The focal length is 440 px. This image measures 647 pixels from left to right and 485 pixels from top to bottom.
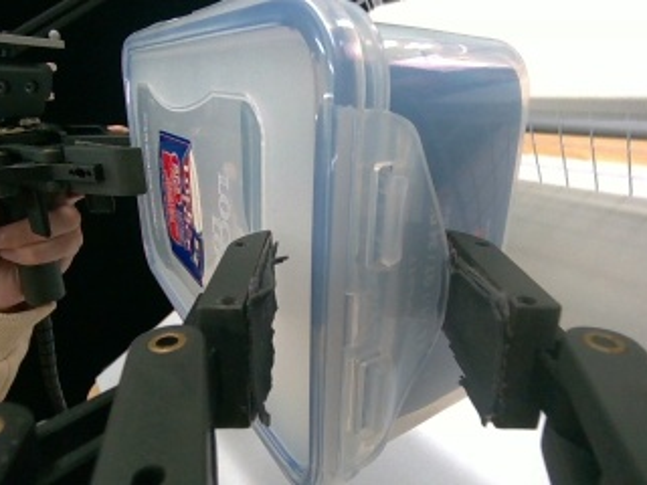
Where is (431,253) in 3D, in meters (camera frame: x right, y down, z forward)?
(0.023, 0.002, 0.092)

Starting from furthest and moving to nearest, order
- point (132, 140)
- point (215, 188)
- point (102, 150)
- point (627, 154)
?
1. point (627, 154)
2. point (132, 140)
3. point (102, 150)
4. point (215, 188)

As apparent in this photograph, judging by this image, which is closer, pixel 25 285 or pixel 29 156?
pixel 29 156

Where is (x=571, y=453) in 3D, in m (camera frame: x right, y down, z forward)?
(0.036, 0.030, 0.063)

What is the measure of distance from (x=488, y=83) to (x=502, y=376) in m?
0.06

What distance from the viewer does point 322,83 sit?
77 mm

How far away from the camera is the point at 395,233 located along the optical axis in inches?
3.36

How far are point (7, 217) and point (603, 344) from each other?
0.30 meters

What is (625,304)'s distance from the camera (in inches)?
12.17

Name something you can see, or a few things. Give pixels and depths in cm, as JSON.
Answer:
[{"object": "container", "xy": [338, 203], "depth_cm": 8.0}]

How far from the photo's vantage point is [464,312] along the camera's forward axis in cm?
8.5

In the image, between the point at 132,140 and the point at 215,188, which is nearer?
the point at 215,188

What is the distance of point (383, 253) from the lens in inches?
3.36

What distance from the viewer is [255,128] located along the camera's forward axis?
117 mm

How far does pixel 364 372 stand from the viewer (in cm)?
9.2

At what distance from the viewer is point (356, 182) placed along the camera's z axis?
80 millimetres

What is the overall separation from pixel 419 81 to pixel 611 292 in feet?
1.01

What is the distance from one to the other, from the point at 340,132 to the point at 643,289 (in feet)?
1.08
